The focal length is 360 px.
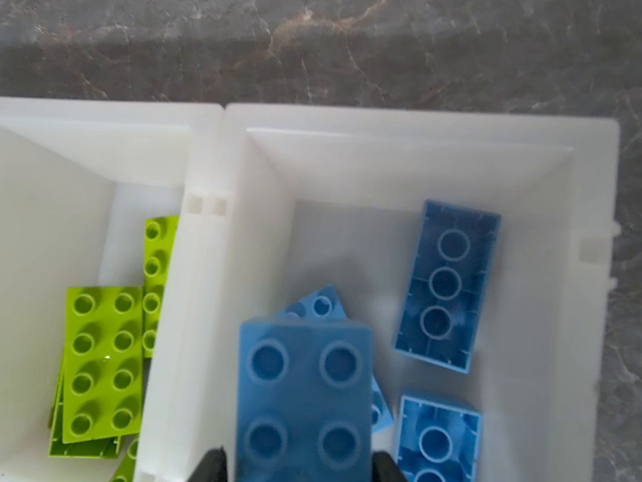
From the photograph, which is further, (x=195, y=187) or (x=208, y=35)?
(x=208, y=35)

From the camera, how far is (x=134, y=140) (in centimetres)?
14.5

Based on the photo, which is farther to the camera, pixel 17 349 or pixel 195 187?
pixel 17 349

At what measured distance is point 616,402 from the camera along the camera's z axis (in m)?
0.160

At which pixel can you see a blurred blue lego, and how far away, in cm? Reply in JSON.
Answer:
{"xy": [302, 384], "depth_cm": 7.6}

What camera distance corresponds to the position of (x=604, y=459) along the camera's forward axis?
0.157 metres

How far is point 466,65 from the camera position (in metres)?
0.198

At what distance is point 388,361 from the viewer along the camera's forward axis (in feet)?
0.574

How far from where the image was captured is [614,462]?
0.514 feet

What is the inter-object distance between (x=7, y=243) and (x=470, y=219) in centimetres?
21.0

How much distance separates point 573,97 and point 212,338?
19.7 cm

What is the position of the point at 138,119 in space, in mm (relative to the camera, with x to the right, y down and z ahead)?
(-69, -42, 134)

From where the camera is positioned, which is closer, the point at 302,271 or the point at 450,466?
the point at 450,466

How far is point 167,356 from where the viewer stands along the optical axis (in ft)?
0.379

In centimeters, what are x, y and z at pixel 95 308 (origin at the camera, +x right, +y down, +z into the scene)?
(-10.2, 2.8, 15.4)

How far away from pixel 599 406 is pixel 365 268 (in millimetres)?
116

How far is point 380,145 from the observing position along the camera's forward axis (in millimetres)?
118

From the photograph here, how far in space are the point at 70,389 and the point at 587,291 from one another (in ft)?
0.625
